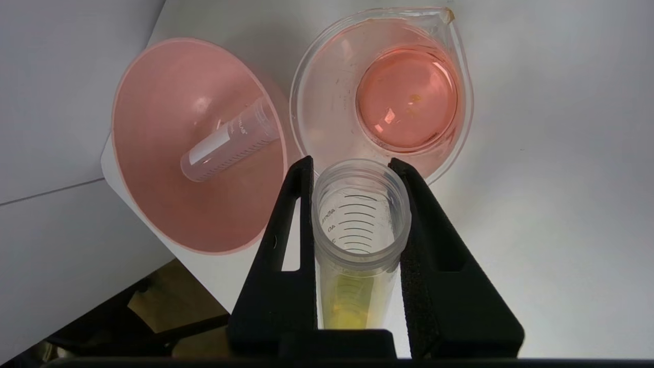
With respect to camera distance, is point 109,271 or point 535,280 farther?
point 109,271

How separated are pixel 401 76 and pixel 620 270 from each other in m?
0.194

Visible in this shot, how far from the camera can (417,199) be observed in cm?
10.2

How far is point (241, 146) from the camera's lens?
238 millimetres

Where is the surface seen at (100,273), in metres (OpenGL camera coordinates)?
(-0.392, -0.155, -0.566)

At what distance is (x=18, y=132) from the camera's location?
0.267 meters

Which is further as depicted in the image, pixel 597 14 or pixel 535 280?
pixel 535 280

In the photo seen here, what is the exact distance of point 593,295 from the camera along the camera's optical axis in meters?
0.228

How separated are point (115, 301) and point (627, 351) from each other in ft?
3.587

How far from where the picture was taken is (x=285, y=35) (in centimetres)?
25.8

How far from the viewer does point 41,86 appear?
0.256 metres

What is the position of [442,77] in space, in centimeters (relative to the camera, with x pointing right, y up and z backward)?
(7.8, 7.2, -22.5)

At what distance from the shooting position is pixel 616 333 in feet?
0.750

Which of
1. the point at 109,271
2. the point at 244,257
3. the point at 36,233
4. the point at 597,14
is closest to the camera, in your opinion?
the point at 597,14

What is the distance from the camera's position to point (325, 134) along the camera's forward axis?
269 millimetres

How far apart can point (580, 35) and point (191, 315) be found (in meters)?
1.774

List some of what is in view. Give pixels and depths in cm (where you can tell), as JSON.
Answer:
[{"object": "empty clear tube", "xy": [231, 140]}, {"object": "pink bowl", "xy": [152, 204], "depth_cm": 26.2}, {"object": "beaker", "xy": [311, 96]}]

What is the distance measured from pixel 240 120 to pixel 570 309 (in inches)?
10.59
